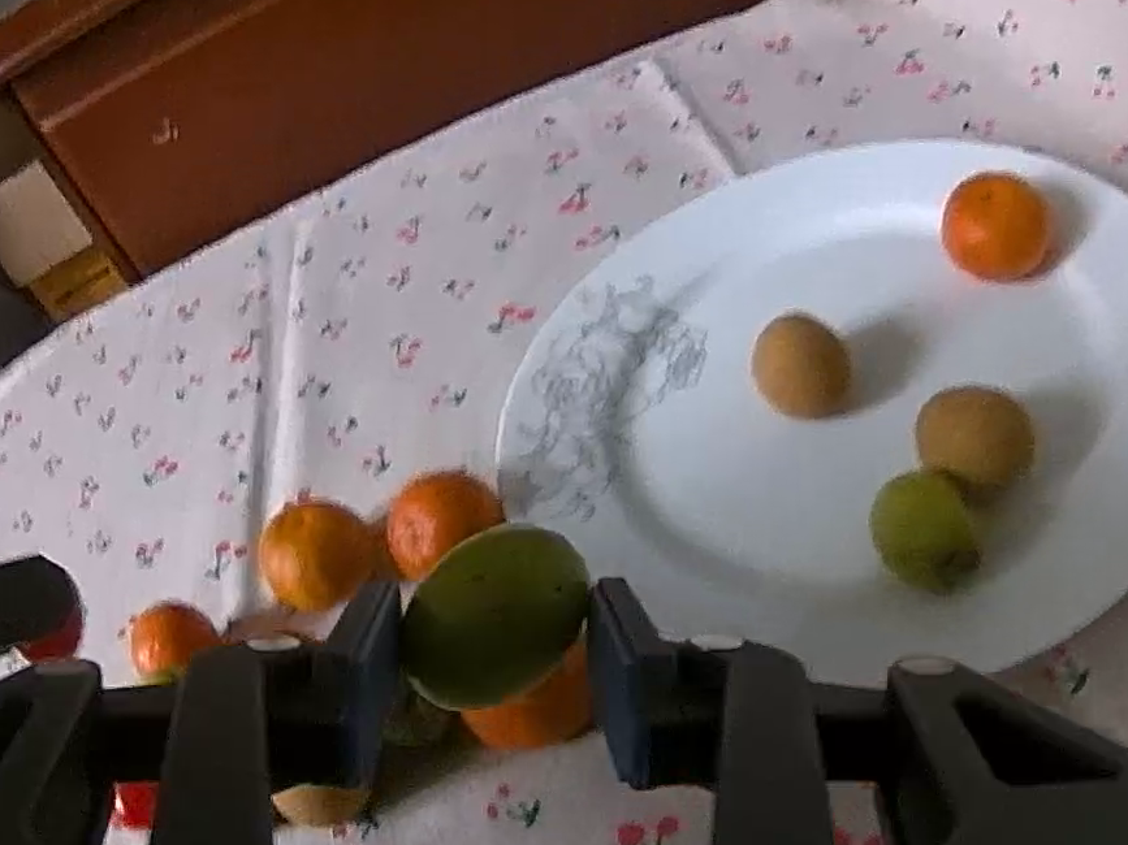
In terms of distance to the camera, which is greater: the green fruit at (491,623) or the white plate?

the white plate

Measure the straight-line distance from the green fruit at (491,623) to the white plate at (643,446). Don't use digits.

fifteen centimetres

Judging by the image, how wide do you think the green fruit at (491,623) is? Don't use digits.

three centimetres

